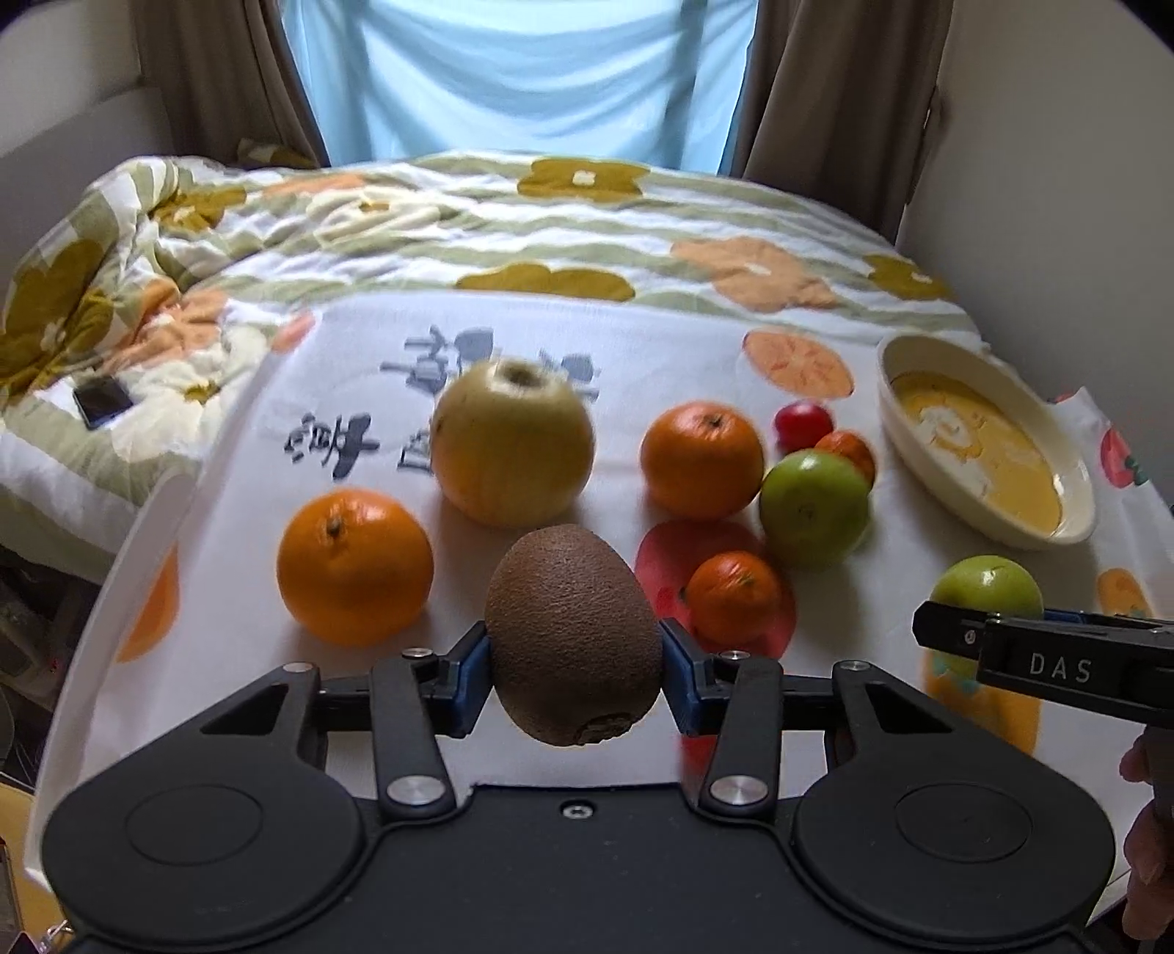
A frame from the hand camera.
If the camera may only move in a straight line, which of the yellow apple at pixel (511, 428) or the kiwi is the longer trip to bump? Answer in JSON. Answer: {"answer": "the yellow apple"}
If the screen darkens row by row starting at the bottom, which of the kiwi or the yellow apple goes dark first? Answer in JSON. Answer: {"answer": "the kiwi"}
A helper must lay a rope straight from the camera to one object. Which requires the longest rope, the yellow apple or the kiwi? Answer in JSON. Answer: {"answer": "the yellow apple"}
